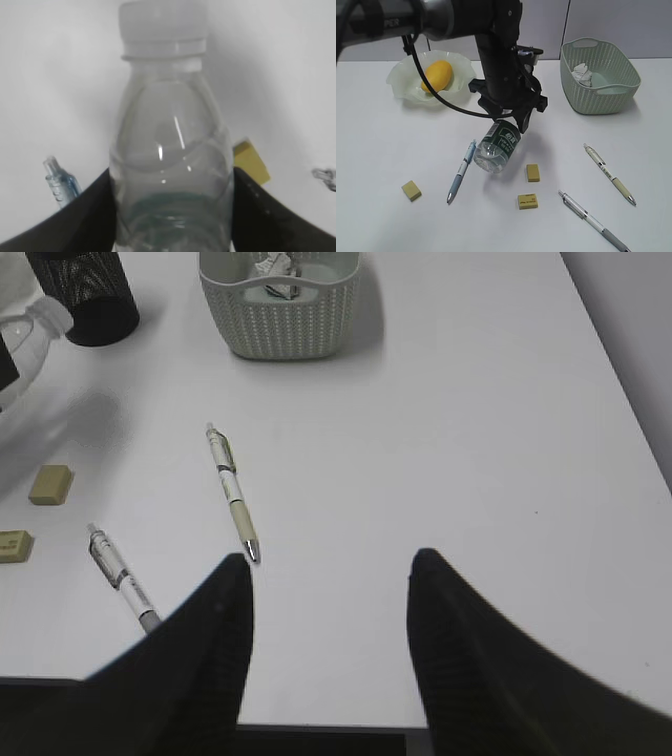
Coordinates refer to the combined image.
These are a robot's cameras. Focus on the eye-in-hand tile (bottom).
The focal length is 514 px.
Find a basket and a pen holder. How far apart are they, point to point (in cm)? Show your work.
Basket: at (281, 303), depth ~ 44.6 cm
Pen holder: at (81, 295), depth ~ 49.2 cm
Offset in the image plane ~ 19.6 cm
Depth offset = 49.2 - 44.6 = 4.6 cm
Total distance = sqrt(offset in the image plane**2 + depth offset**2) = sqrt(19.6**2 + 4.6**2) = 20.1 cm
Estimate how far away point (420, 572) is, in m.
0.108
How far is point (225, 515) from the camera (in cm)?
40.6
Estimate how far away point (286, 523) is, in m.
0.401
